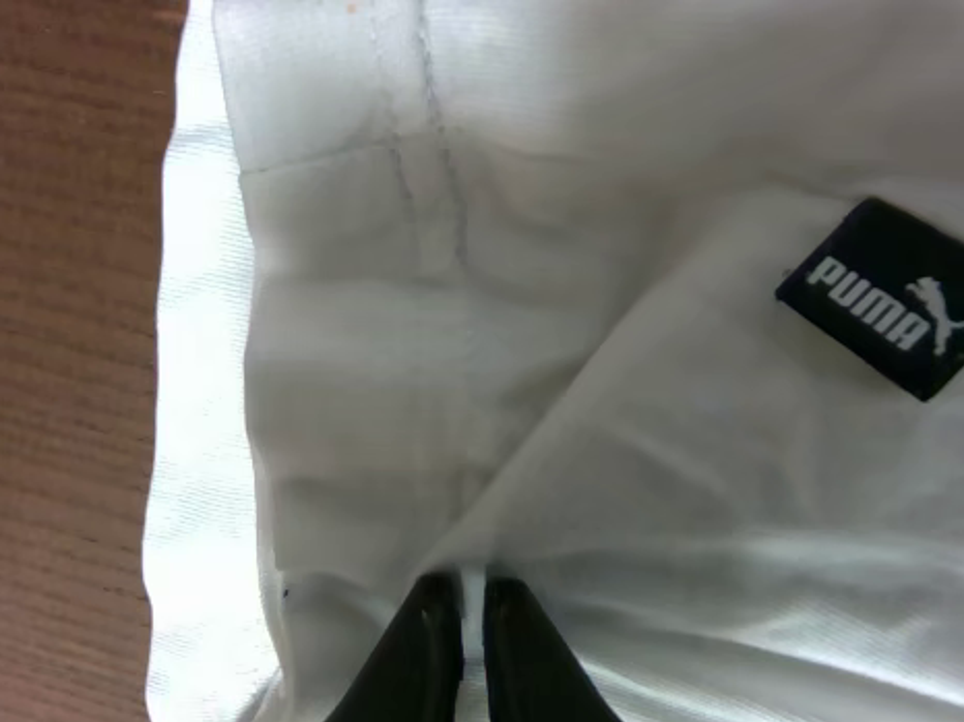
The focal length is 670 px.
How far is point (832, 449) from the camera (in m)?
0.086
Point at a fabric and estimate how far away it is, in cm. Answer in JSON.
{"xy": [820, 555], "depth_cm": 9.0}
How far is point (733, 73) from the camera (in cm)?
7.6
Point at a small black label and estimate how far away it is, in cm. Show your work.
Pixel: (907, 296)
Endpoints: (861, 355), (947, 236)
Size in pixels = √((947 - 861)² + (355 - 236)²) = 147 px
Actual size ≈ 1.7 cm
Depth = focal length × actual size / size in pixels = 670 × 1.7 / 147 = 7.7 cm
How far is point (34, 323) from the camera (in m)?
0.096
